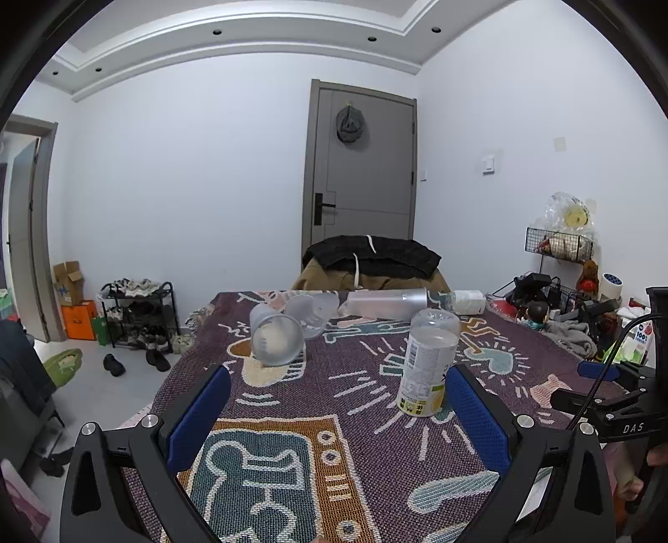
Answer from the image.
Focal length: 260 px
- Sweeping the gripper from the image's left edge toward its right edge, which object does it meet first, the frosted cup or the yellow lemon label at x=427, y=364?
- The frosted cup
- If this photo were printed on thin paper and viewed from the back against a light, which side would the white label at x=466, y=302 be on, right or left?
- Left
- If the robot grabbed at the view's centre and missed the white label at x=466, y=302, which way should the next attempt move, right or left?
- Right
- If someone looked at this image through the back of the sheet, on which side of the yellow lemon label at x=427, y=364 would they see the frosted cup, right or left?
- Right
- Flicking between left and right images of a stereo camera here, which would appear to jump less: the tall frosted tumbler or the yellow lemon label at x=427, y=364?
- The tall frosted tumbler
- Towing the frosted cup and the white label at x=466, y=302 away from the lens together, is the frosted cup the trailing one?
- Yes
